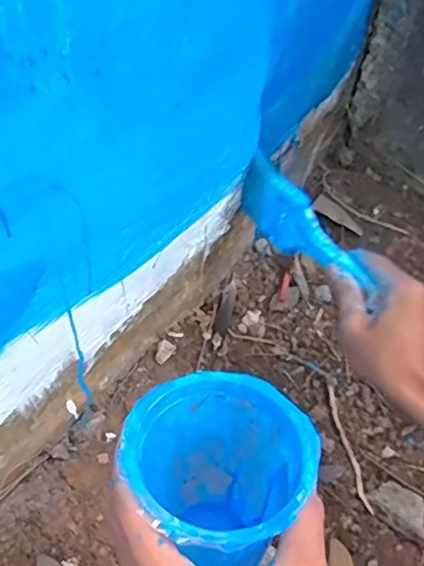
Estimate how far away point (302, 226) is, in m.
0.536
